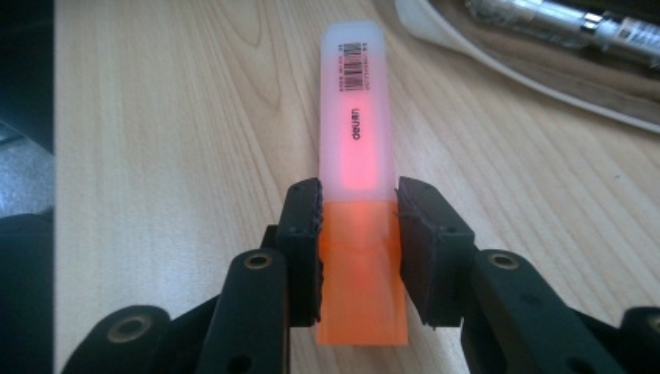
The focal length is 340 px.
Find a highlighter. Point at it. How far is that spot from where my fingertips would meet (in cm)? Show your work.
Where the fingertips would meet: pixel (356, 206), depth: about 11.2 cm
Highlighter: pixel (363, 306), depth: about 7.6 cm
Ahead = object depth - fingertip depth = 7.6 - 11.2 = -3.6 cm
Right of the fingertips: about -0.1 cm
Down from the fingertips: about 2.0 cm
Straight-line distance = sqrt(ahead^2 + right^2 + down^2) = sqrt((-3.6)^2 + (-0.1)^2 + 2.0^2) = 4.1 cm
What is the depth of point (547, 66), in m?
0.133
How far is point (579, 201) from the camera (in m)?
0.118
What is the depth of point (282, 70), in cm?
15.5
